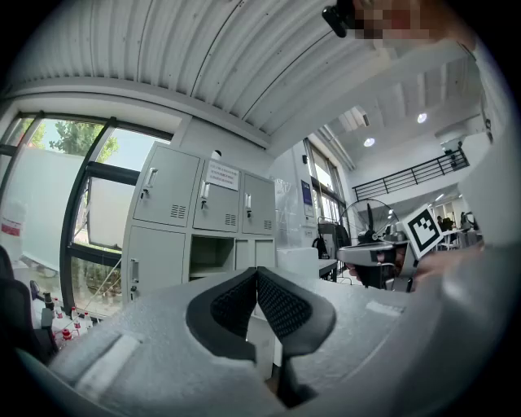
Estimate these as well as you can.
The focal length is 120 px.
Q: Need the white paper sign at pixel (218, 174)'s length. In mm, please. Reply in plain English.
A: Physically, the white paper sign at pixel (218, 174) is about 203 mm in length.
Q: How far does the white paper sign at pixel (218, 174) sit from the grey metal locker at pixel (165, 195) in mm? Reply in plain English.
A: The actual distance between the grey metal locker at pixel (165, 195) and the white paper sign at pixel (218, 174) is close to 326 mm.
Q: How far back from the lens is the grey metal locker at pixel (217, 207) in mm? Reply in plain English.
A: From the lens, the grey metal locker at pixel (217, 207) is about 681 mm away.
